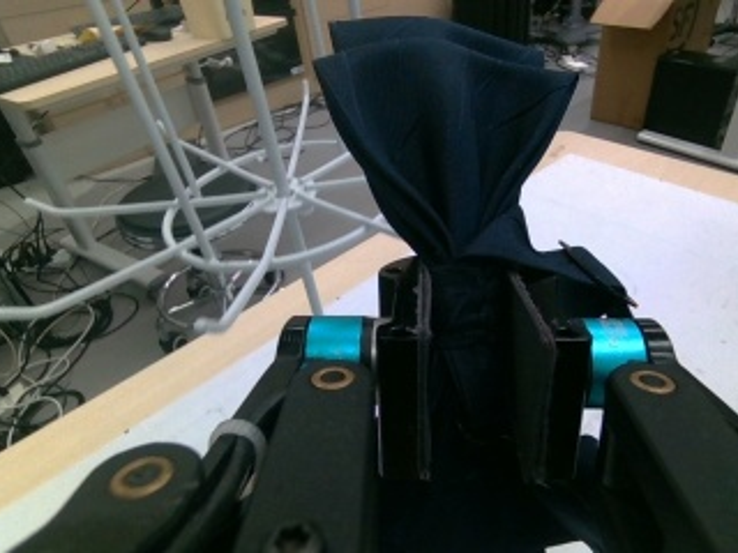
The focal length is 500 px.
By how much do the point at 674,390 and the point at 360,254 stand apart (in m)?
0.500

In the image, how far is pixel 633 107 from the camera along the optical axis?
211.3 cm

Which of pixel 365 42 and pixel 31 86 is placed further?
pixel 31 86

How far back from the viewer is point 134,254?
70.53 inches

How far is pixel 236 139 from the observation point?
2615mm

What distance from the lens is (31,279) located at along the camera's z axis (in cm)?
174.5

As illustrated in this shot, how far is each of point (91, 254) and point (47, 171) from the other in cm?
29.9

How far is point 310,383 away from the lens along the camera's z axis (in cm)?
7.1

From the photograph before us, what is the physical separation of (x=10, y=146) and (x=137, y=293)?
1.227 meters

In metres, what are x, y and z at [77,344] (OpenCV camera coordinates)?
(-0.809, 0.190, 1.473)

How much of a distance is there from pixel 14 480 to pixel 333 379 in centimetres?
42.6

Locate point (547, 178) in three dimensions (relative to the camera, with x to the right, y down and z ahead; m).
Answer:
(0.224, -0.122, 0.607)

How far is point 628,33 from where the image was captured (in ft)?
6.424

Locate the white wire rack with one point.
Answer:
(238, 220)

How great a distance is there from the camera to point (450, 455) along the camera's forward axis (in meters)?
0.091

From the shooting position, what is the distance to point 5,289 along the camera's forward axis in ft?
4.835

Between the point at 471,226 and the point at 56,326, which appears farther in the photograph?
the point at 56,326

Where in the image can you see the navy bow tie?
(443, 139)
